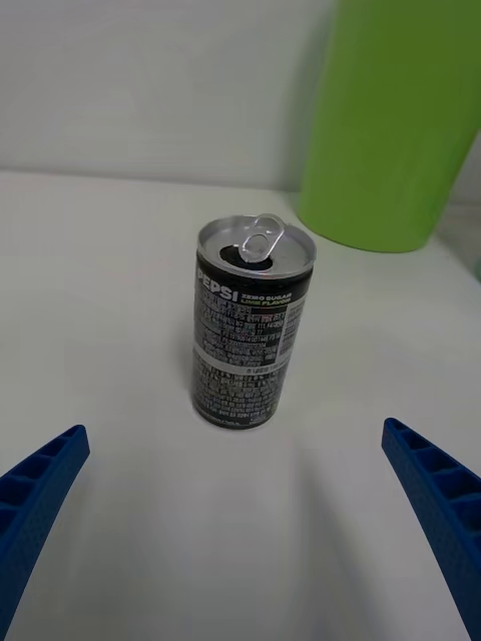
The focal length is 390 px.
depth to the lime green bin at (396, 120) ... 12.9 inches
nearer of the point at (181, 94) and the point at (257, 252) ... The point at (257, 252)
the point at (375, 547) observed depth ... 6.7 inches
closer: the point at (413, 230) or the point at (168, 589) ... The point at (168, 589)
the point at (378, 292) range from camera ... 13.7 inches
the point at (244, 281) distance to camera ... 6.1 inches
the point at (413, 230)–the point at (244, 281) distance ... 11.9 inches
